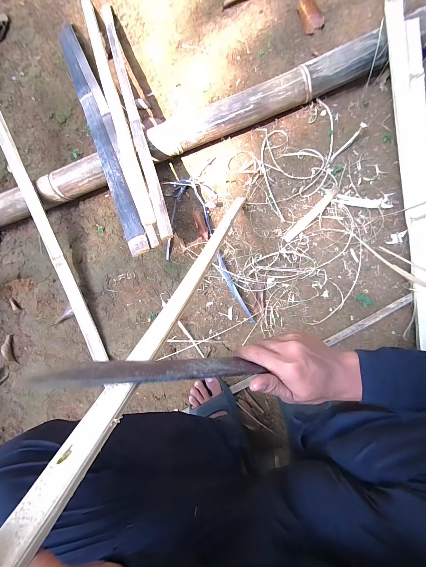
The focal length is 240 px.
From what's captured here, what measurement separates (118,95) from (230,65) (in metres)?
0.34

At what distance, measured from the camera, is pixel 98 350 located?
25.89 inches

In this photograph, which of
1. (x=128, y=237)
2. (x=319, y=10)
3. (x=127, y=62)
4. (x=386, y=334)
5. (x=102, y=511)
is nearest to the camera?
(x=102, y=511)

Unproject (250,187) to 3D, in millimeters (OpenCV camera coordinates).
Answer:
(103, -264, 663)

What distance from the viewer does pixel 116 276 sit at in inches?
26.99

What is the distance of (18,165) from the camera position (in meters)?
0.65

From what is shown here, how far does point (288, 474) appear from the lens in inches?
14.93

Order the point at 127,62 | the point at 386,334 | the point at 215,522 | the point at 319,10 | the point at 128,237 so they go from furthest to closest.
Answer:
the point at 127,62 → the point at 319,10 → the point at 386,334 → the point at 128,237 → the point at 215,522

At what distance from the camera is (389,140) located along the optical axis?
636 millimetres

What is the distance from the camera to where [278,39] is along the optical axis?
2.271 feet

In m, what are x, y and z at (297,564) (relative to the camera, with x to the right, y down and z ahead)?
(0.089, 0.294, 0.252)

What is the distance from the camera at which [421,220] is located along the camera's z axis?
1.809ft

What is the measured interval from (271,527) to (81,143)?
3.368ft

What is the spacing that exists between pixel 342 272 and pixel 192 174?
1.599 ft

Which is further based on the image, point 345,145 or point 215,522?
point 345,145

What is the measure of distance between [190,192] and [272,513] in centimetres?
69.0

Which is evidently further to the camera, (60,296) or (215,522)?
(60,296)

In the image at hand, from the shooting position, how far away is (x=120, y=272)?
0.69 metres

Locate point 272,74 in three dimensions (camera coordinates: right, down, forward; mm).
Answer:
(165, -585, 671)

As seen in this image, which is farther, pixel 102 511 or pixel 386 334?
pixel 386 334

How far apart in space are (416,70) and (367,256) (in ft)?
1.39

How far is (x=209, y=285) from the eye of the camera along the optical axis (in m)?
0.66

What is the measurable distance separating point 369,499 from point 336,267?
1.621 feet
